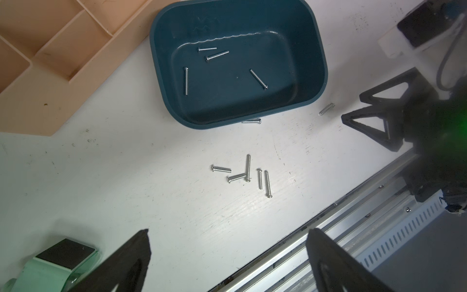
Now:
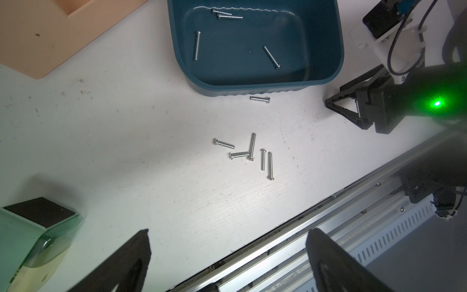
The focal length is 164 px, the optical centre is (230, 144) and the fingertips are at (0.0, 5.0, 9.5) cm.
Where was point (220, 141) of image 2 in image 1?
[217, 166]
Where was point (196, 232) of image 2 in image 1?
[203, 254]
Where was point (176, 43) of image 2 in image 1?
[163, 88]
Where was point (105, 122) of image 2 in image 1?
[112, 164]
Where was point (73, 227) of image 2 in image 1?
[94, 262]
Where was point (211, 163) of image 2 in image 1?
[211, 189]
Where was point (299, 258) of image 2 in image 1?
[304, 268]
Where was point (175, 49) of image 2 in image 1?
[162, 94]
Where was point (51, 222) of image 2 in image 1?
[76, 262]
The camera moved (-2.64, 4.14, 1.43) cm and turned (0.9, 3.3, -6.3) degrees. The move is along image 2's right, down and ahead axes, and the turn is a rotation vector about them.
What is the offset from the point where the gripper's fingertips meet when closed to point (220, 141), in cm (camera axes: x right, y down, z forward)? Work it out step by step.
In image 1: (217, 166)
Lens distortion: small, but non-square pixels can throw off triangulation
Depth by eye ≈ 26.2 cm
Right of the camera = (x − centre x) × depth / focal length = (220 − 230) × 26.2 / 164 = -1.6 cm
Down from the camera = (y − centre y) × depth / focal length = (141 − 144) × 26.2 / 164 = -0.5 cm
Offset = (right, down, depth) − fingertips = (-1.6, -0.5, 26.2) − (0.0, 5.0, 9.5) = (-1.6, -5.5, 16.7) cm
Would the fingertips close on that exact spot? no
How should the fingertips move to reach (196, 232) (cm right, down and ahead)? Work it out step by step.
In image 1: (203, 254)
Lens distortion: small, but non-square pixels can throw off triangulation
Depth by eye ≈ 25.0 cm
Right of the camera ≈ -5.2 cm
Down from the camera ≈ 12.6 cm
Offset = (right, down, depth) − fingertips = (-5.2, 12.6, 25.0) − (0.0, 5.0, 9.5) = (-5.2, 7.6, 15.5) cm
Would the fingertips close on that exact spot? no
